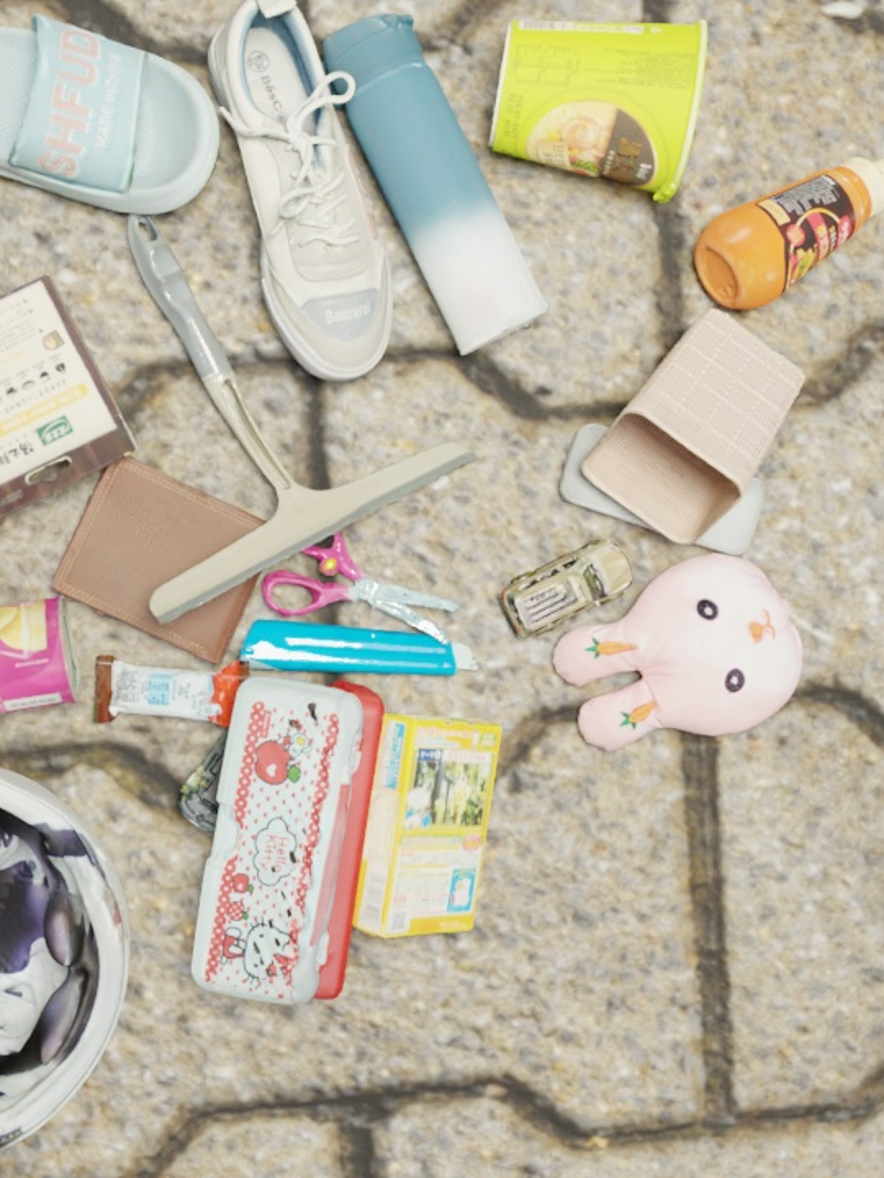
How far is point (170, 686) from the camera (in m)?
0.96
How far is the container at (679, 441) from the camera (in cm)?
95.7
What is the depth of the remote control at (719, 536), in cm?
100.7
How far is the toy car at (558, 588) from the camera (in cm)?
99.7
